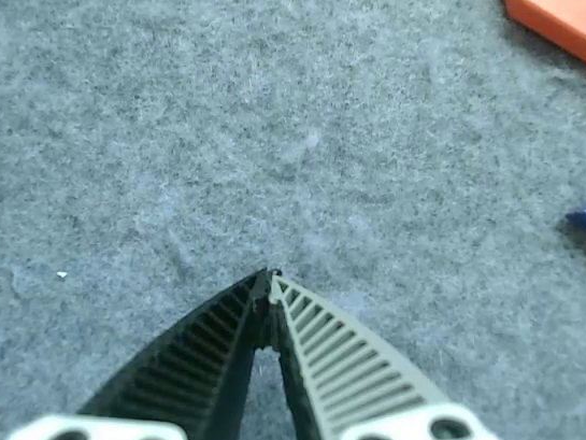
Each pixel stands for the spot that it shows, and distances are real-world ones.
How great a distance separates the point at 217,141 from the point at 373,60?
63 mm

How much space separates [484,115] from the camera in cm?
16.9

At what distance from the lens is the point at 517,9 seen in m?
0.17

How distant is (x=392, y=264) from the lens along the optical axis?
15.9 centimetres

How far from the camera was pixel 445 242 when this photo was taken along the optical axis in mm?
160

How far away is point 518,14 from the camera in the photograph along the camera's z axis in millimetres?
176

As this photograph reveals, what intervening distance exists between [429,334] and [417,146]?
63 millimetres

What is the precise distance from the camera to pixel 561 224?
0.525 ft

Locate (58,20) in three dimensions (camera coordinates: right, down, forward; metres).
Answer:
(-0.085, -0.072, 0.177)

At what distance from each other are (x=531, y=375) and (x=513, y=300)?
0.92 inches

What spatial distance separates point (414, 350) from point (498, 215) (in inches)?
2.08

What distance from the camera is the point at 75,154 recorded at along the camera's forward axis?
16.7 centimetres

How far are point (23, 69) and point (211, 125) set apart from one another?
0.231ft

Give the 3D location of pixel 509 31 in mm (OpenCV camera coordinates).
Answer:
(80, -70, 178)

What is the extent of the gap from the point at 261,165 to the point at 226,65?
0.04 meters

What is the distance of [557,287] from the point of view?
156 millimetres

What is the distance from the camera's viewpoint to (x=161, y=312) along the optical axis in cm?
15.6

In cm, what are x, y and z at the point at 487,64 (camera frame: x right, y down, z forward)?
(7.0, -5.6, 17.3)
